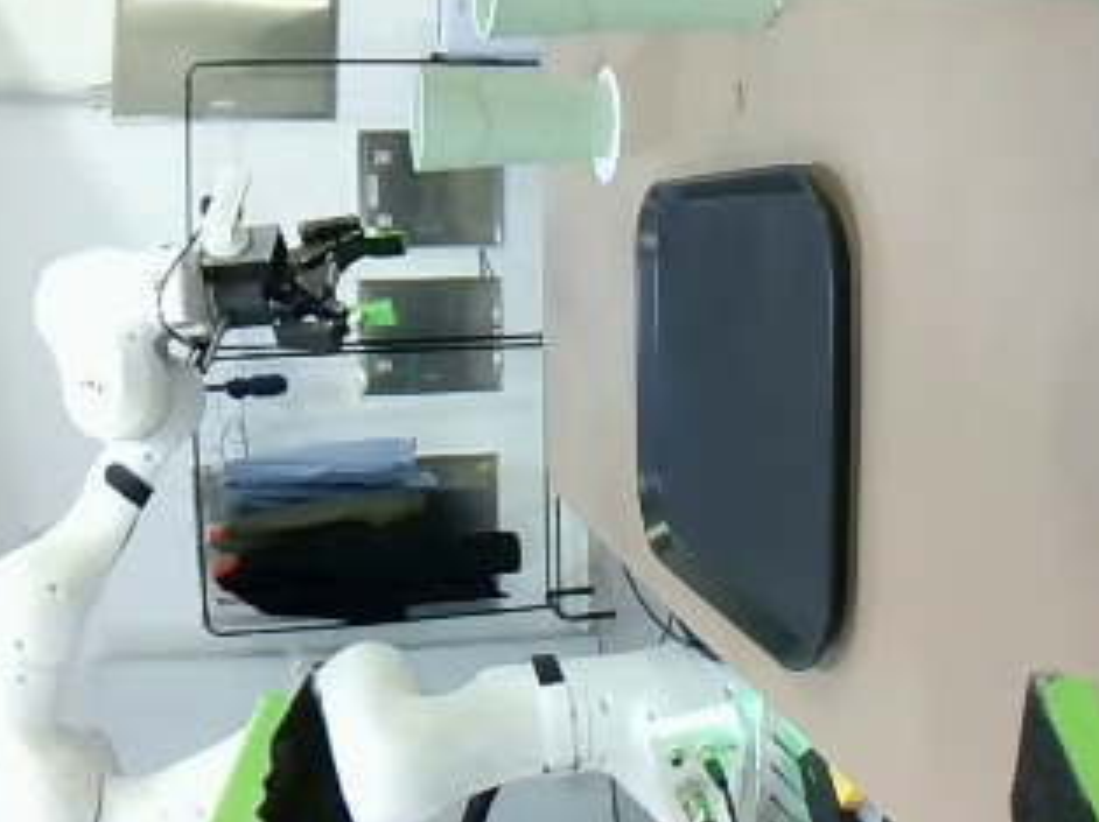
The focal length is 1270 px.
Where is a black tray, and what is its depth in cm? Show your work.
Location: (740, 253)
Opposite edges: (743, 173), (743, 631)
Span in pixels = 631 - 173 = 458 px
True span ≈ 26.2 cm
Distance = focal length * true span / span in pixels = 1270 * 26.2 / 458 = 72.7 cm
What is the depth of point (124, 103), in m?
4.15
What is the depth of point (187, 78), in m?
4.20
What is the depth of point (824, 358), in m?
0.62
